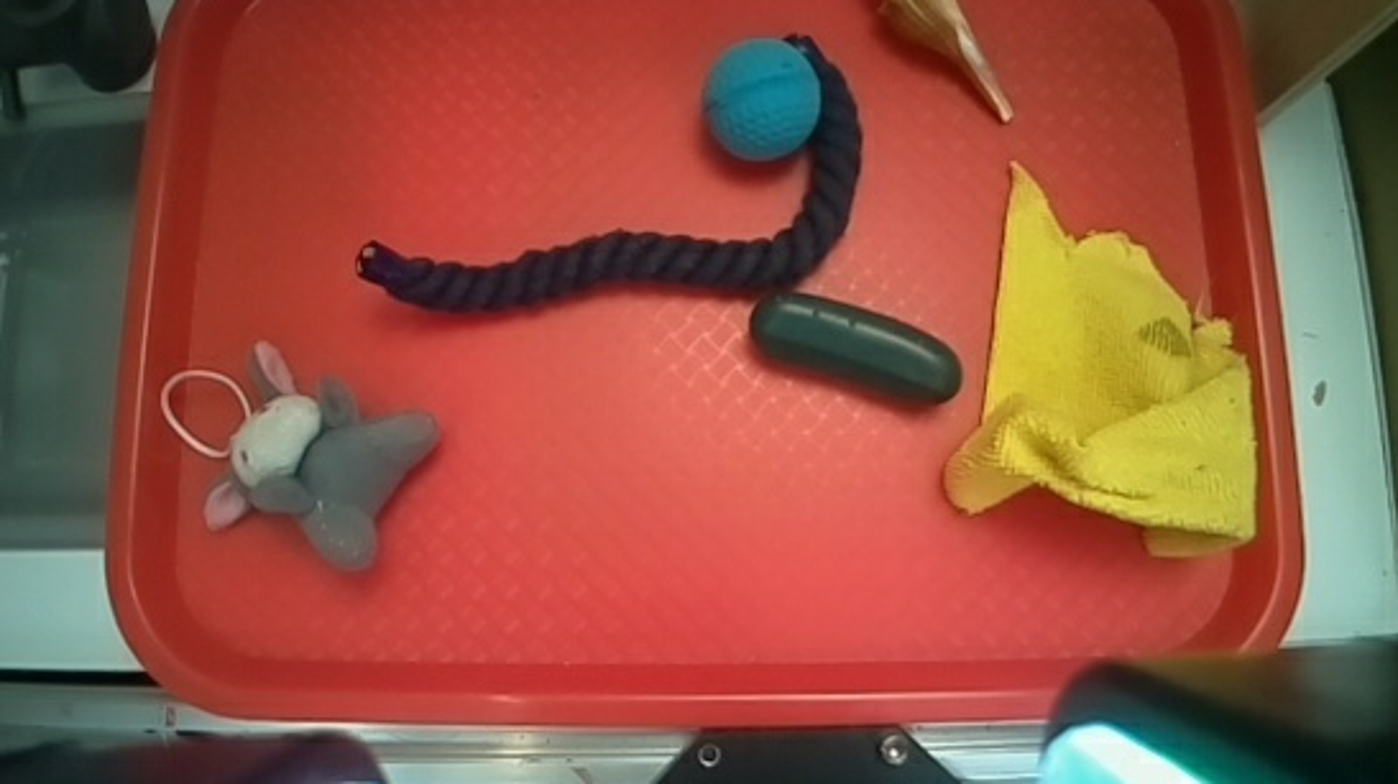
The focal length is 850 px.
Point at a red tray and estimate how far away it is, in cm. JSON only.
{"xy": [699, 593], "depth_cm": 28.5}
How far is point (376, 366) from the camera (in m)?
0.293
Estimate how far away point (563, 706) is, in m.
0.271
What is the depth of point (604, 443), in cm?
29.0
